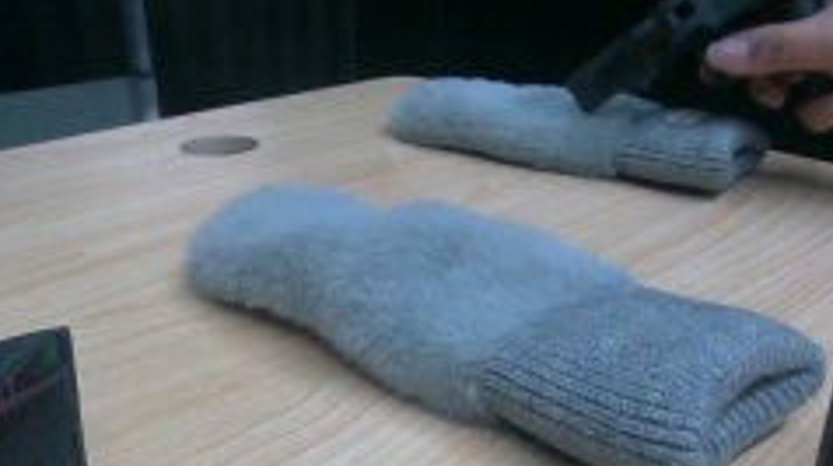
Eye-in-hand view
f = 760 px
<question>Longest side of the grey cloth at 488,320 — how long?</question>
<answer>The physical length of the grey cloth at 488,320 comes to roughly 20.9 cm.</answer>
